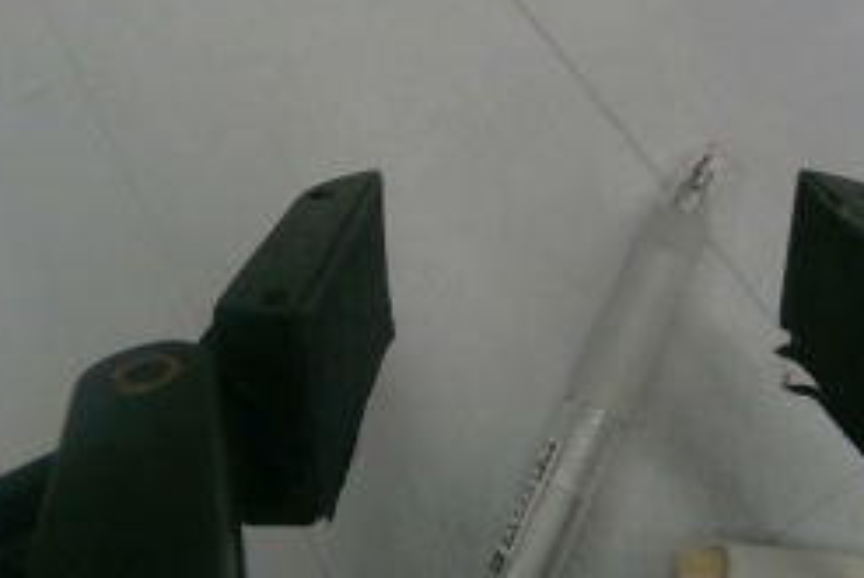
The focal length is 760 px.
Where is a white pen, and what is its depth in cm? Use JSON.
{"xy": [610, 376], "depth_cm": 14.2}
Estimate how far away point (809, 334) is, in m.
0.096
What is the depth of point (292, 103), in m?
0.167
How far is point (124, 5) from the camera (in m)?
0.180
